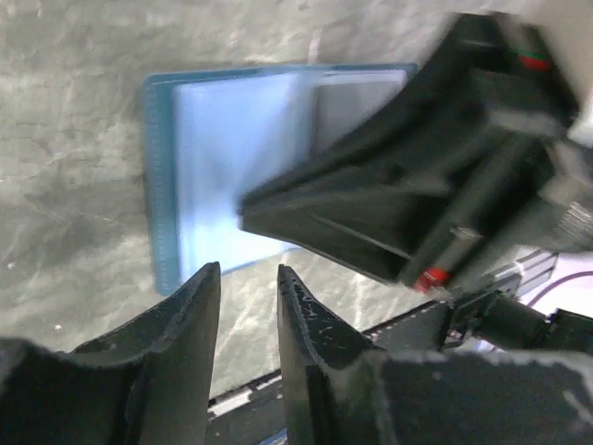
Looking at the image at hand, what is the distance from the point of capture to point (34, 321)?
157mm

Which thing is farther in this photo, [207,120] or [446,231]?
[207,120]

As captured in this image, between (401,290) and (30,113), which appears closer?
(30,113)

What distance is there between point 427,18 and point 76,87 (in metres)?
0.216

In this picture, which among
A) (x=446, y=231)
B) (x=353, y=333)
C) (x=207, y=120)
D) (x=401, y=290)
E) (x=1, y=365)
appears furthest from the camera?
(x=401, y=290)

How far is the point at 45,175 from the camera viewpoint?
14.1 centimetres

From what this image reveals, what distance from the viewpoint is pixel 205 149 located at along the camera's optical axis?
182mm

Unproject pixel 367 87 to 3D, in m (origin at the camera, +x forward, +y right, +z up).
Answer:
(0.233, 0.040, 0.077)

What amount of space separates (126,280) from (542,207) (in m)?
0.164

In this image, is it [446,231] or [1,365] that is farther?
[446,231]

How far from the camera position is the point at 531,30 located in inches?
5.59

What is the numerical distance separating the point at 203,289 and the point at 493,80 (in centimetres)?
10.5

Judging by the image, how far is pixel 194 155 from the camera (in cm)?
18.0

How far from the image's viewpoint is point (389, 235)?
17.6 cm

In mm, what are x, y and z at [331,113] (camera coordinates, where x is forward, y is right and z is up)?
(218, 18, 58)

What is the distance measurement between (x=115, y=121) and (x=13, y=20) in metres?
0.044

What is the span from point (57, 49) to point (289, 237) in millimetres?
118

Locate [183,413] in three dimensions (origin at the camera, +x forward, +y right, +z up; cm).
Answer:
(8.5, -2.5, -4.1)

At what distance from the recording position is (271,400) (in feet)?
0.961

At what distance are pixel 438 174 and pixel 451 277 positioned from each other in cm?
5.5

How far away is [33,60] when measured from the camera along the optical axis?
127mm

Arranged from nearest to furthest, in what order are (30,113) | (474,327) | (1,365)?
(1,365)
(30,113)
(474,327)

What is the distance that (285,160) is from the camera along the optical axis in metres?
0.215
